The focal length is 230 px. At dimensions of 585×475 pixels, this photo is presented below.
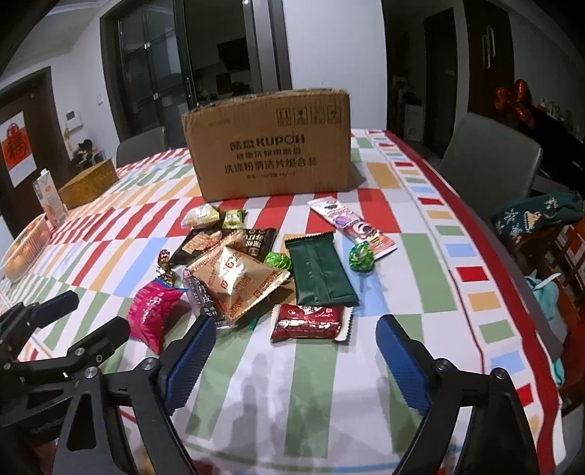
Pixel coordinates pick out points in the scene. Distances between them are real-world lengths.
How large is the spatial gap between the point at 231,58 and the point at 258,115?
375.3cm

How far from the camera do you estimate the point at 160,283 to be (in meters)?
0.207

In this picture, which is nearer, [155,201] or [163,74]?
[155,201]

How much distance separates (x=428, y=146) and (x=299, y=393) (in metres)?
3.633

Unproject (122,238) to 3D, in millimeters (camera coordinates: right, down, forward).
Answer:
(-291, -2, 317)

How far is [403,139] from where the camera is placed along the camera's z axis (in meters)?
3.023

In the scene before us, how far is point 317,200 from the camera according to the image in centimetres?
31.3

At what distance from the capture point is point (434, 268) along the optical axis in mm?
206

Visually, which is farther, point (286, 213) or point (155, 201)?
point (155, 201)

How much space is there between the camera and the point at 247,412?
0.399 feet

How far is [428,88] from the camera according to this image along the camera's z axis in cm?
238.9

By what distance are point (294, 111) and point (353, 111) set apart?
1267mm

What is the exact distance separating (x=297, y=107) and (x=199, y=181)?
186 millimetres

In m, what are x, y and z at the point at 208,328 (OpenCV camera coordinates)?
(-0.042, 0.044, 0.101)

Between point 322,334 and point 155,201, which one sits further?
point 155,201

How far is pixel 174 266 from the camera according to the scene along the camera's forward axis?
9.27 inches

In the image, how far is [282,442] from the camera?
10.2 centimetres
